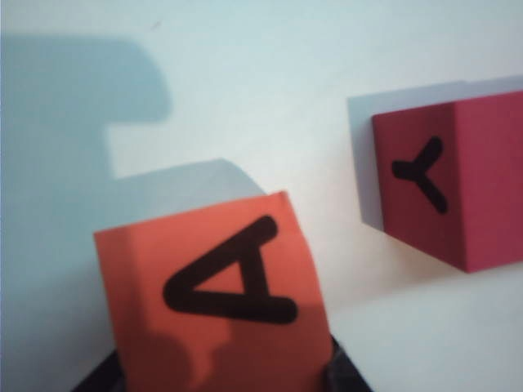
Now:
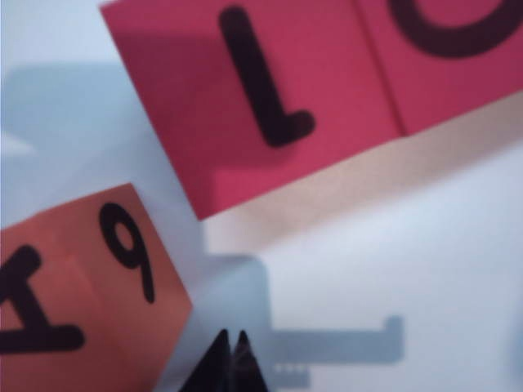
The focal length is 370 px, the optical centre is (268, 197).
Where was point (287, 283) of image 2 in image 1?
[417, 319]
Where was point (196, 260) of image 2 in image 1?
[352, 286]
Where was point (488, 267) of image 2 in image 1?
out of view
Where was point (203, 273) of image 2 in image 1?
[354, 298]
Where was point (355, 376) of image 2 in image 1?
out of view
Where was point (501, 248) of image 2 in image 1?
out of view
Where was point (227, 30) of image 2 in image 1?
out of view
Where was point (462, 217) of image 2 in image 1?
out of view
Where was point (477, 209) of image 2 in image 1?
out of view
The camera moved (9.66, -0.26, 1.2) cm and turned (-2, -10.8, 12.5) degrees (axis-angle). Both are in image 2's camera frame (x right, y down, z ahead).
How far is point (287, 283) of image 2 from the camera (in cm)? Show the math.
In image 1: (417, 319)
Lens distortion: small
Corrected for the turn = (417, 319) rotated by (2, 10.8, -12.5) degrees = (528, 271)
Parallax in x = 528 - 287 = 241 px
Pixels from centre = 528 - 268 = 260 px
Depth = (focal length * move right - pixels from centre * move ahead) / parallax = (370 * 9.66 - 260 * 1.2) / 241 = (3574.2 - 312) / 241 = 3262.2 / 241 = 13.5 cm
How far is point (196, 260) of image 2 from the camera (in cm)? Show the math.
In image 1: (352, 286)
Lens distortion: small
Corrected for the turn = (352, 286) rotated by (2, 10.8, -12.5) degrees = (446, 249)
Parallax in x = 446 - 196 = 250 px
Pixels from centre = 446 - 268 = 178 px
Depth = (focal length * move right - pixels from centre * move ahead) / parallax = (370 * 9.66 - 178 * 1.2) / 250 = (3574.2 - 213.6) / 250 = 3360.6 / 250 = 13.4 cm
